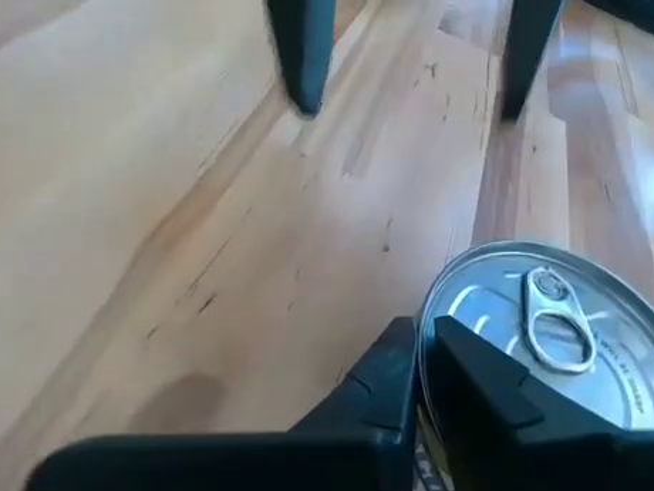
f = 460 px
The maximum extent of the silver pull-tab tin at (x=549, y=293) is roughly 29 millimeters.
